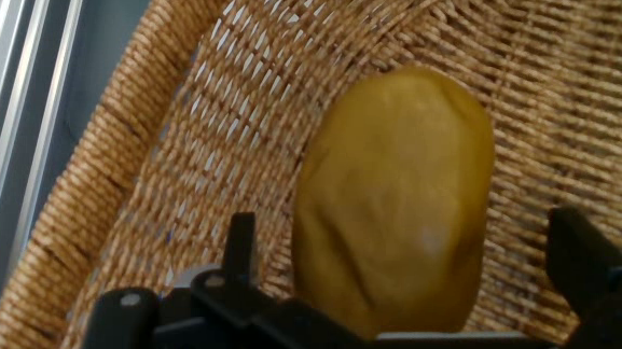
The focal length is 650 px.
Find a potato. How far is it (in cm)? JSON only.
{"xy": [395, 198], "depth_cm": 16.9}
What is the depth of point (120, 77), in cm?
19.6
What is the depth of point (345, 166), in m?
0.177
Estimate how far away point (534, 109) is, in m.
0.222
